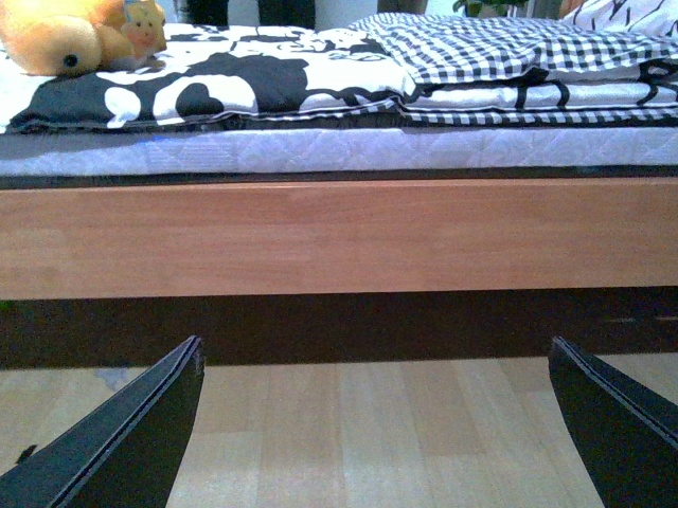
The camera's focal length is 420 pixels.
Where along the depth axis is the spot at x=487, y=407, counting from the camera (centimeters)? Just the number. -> 75.2
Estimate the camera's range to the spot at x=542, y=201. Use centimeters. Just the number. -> 55.7
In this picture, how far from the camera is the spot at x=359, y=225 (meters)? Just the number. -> 0.553
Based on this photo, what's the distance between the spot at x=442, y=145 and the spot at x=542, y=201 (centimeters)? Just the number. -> 15.4
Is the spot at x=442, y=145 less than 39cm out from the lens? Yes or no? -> no
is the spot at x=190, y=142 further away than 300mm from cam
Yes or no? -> yes
